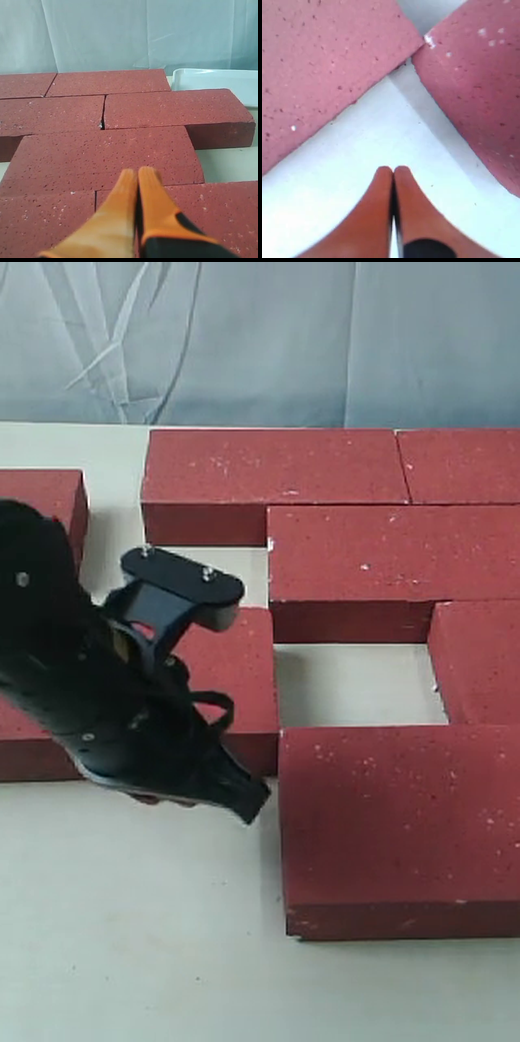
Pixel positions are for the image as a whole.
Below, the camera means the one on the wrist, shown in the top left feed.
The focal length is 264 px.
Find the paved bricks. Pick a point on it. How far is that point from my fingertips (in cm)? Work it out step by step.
Where the fingertips would meet: at (139, 188), depth ≈ 12.0 cm
Paved bricks: at (104, 155), depth ≈ 34.3 cm
Ahead = object depth − fingertip depth = 34.3 − 12.0 = 22.3 cm
Right of the fingertips ≈ -4.7 cm
Down from the fingertips ≈ 1.8 cm
Total distance = √(ahead² + right² + down²) = √(22.3² + (-4.7)² + 1.8²) = 22.9 cm
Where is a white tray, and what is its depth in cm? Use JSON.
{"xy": [238, 85], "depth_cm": 63.9}
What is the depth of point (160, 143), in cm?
36.3
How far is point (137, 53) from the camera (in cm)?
70.9
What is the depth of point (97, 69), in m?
0.732
